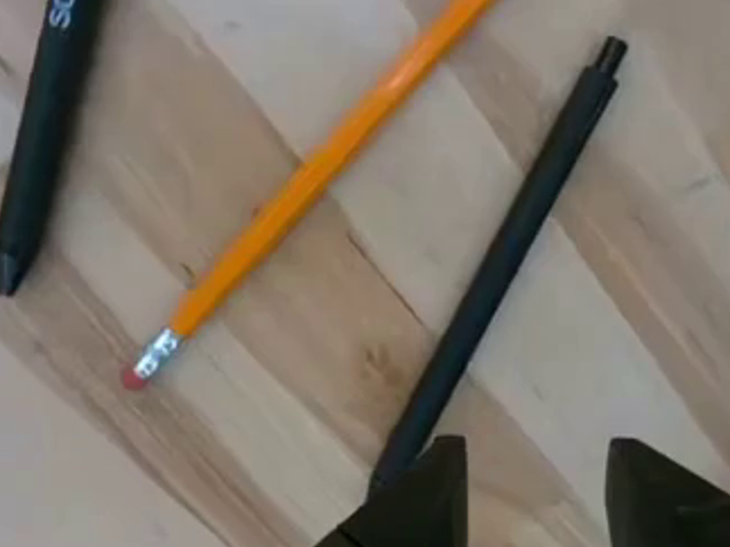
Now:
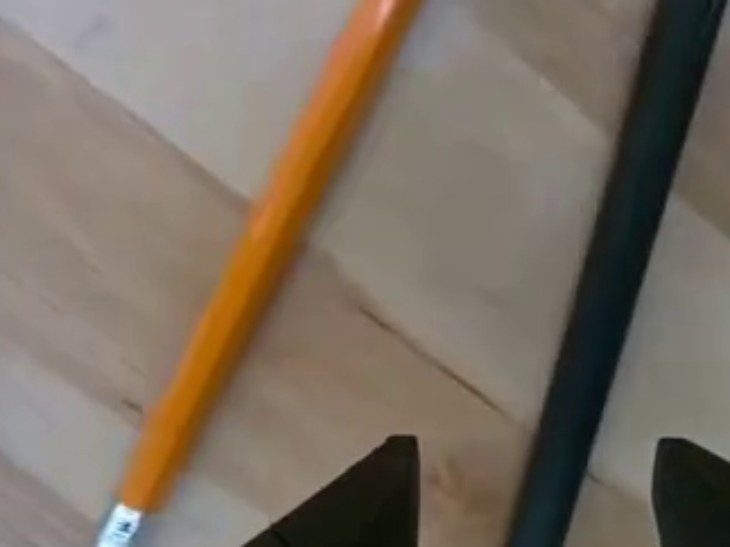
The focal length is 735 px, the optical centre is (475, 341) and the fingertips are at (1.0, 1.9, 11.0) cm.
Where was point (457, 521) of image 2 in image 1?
[379, 388]
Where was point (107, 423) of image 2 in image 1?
[166, 278]
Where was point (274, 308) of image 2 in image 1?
[296, 227]
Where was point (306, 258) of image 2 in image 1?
[323, 200]
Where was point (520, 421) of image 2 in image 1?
[430, 330]
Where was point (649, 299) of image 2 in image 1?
[522, 275]
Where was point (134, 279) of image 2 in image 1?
[210, 188]
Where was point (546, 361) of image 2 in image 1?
[452, 297]
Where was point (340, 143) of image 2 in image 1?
[363, 138]
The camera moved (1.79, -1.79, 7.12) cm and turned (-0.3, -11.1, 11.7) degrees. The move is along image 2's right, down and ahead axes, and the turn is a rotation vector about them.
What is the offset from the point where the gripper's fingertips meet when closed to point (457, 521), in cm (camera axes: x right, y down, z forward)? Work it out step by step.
Match in image 1: (379, 388)
Lens distortion: small
Corrected for the turn = (379, 388) rotated by (0.3, 11.1, -11.7) degrees = (532, 388)
Parallax in y = 388 - 521 = -133 px
Pixels from centre = 388 - 341 = 47 px
Depth = (focal length * move down - pixels from centre * move ahead) / parallax = (735 * (-1.79) - 47 * 7.12) / (-133) = (-1315.65 - 334.64) / (-133) = -1650.29 / (-133) = 12.4 cm
Right of the camera = (x - centre x) * depth / focal length = (457 - 475) * 12.4 / 735 = -0.3 cm
Down from the camera = (y - centre y) * depth / focal length = (521 - 341) * 12.4 / 735 = 3.0 cm
From the fingertips = (right, down, depth) - fingertips = (-0.3, 3.0, 12.4) - (1.0, 1.9, 11.0) = (-1.3, 1.1, 1.4) cm
Between the fingers? maybe
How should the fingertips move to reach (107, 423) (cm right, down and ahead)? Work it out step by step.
Match in image 1: (166, 278)
Lens distortion: small
Corrected for the turn = (166, 278) rotated by (0.3, 11.1, -11.7) degrees = (316, 324)
Parallax in x = 316 - 107 = 209 px
Pixels from centre = 316 - 475 = -159 px
Depth = (focal length * move right - pixels from centre * move ahead) / parallax = (735 * 1.79 - (-159) * 7.12) / 209 = (1315.65 - (-1132.08)) / 209 = 2447.73 / 209 = 11.7 cm
Right of the camera = (x - centre x) * depth / focal length = (107 - 475) * 11.7 / 735 = -5.9 cm
Down from the camera = (y - centre y) * depth / focal length = (423 - 341) * 11.7 / 735 = 1.3 cm
From the fingertips = (right, down, depth) - fingertips = (-5.9, 1.3, 11.7) - (1.0, 1.9, 11.0) = (-6.9, -0.6, 0.7) cm
Between the fingers? no
